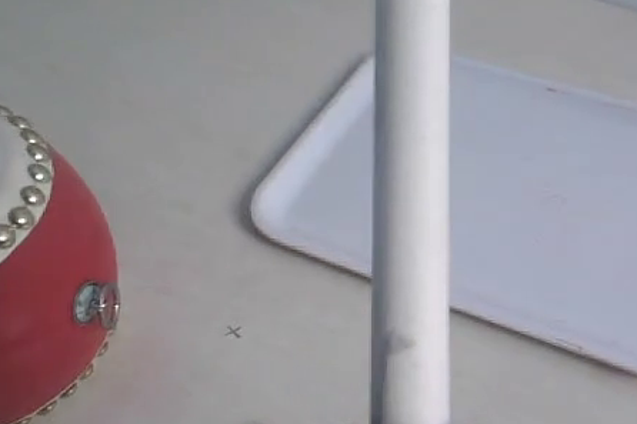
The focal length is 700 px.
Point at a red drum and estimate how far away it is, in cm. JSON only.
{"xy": [14, 307], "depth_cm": 27.7}
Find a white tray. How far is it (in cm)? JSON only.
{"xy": [593, 214], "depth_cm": 41.2}
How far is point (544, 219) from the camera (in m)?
0.410
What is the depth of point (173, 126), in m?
0.472
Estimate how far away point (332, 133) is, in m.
0.458
